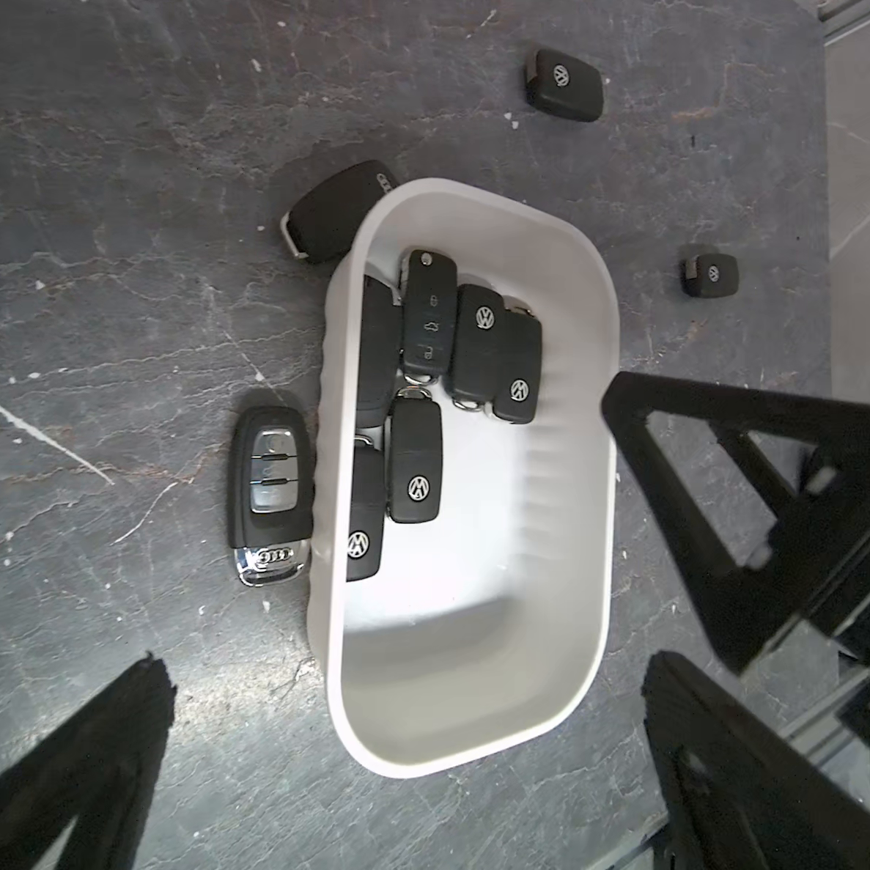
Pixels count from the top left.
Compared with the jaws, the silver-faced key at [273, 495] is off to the left.
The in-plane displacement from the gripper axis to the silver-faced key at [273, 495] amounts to 64 millimetres left and 50 millimetres down.
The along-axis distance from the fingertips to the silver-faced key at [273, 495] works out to 129 millimetres.
